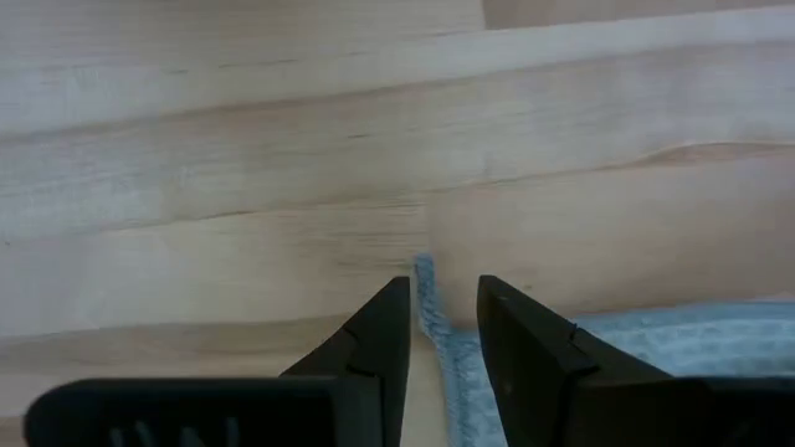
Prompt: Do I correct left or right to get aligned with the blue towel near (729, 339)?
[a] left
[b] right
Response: [b] right

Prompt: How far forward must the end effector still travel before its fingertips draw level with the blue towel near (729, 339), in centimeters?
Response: 1.3 centimeters

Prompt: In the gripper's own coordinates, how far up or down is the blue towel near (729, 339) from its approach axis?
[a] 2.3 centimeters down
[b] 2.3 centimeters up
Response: [a] 2.3 centimeters down

